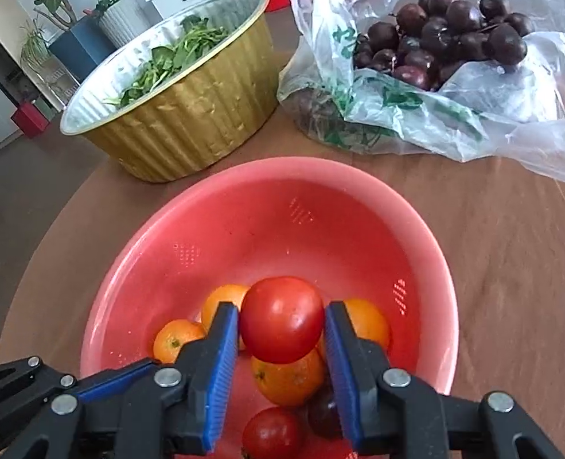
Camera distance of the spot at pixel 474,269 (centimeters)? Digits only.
17.7

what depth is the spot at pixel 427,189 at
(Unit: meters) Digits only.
0.218

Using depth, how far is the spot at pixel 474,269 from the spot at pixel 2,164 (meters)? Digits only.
3.752

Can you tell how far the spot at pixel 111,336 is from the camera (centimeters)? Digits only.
18.4

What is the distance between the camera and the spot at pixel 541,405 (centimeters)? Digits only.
12.2

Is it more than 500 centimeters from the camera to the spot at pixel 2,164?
No

